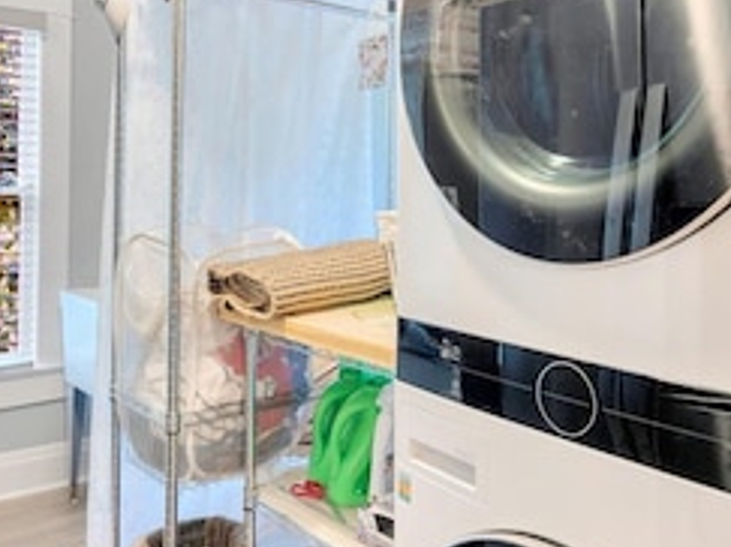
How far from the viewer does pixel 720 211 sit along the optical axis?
68 cm

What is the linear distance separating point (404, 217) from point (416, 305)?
4.7 inches

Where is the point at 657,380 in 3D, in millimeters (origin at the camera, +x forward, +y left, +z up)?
(746, -284, -100)

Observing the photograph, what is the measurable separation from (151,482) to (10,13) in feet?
6.21

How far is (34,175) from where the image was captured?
299 centimetres

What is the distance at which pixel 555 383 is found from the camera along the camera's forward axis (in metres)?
0.84

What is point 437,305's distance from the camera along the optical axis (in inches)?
39.0

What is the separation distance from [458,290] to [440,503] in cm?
27

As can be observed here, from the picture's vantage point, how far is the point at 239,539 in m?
2.05

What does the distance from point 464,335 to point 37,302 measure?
2496 mm

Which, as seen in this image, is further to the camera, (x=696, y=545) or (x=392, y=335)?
(x=392, y=335)

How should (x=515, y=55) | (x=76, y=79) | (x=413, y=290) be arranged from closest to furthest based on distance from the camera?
1. (x=515, y=55)
2. (x=413, y=290)
3. (x=76, y=79)

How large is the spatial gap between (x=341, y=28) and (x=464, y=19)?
113 centimetres

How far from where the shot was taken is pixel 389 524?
1.34m

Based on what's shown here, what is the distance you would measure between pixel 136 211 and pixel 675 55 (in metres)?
1.37

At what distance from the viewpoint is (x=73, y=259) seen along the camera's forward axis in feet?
10.1

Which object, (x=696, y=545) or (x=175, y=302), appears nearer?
(x=696, y=545)

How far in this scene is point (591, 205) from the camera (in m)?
0.78

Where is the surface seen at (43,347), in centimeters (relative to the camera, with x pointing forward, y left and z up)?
(309, 124, -27)

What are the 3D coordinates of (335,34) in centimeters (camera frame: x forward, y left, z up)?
(198, 7, 63)

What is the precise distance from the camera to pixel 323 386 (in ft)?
5.93

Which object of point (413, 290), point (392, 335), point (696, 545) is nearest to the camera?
point (696, 545)

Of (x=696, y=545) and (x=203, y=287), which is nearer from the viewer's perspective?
(x=696, y=545)
